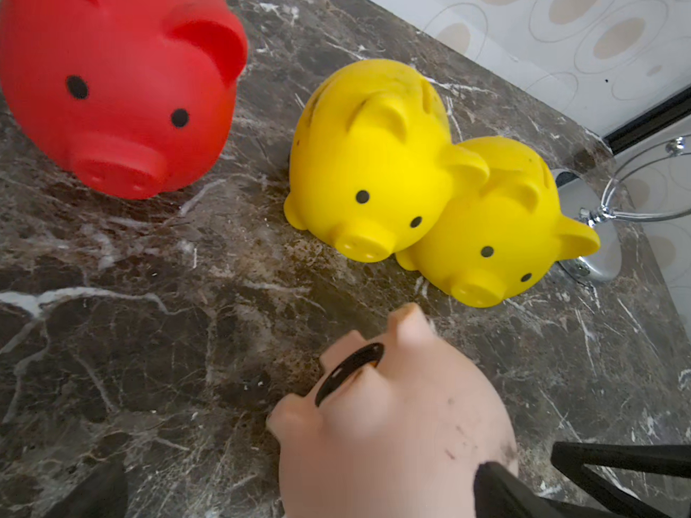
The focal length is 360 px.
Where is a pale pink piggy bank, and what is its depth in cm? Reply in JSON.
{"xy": [388, 437], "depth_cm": 13.4}
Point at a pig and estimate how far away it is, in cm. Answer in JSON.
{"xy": [378, 170], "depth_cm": 18.6}
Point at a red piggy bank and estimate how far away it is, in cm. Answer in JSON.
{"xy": [123, 49], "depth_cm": 12.9}
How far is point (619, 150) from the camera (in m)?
0.67
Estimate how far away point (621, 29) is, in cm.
50.7
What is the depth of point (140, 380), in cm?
18.2
